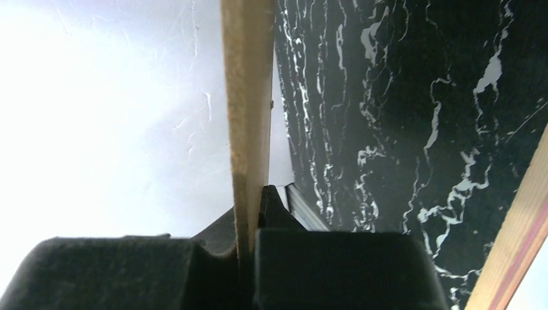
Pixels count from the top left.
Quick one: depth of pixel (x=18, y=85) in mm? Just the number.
431
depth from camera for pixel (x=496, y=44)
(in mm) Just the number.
184
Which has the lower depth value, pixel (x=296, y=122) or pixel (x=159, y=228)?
pixel (x=296, y=122)
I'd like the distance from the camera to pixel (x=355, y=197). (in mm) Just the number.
428
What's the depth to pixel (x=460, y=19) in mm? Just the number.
199
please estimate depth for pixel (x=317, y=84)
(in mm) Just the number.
417
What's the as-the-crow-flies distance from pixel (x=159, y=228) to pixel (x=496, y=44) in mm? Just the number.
657
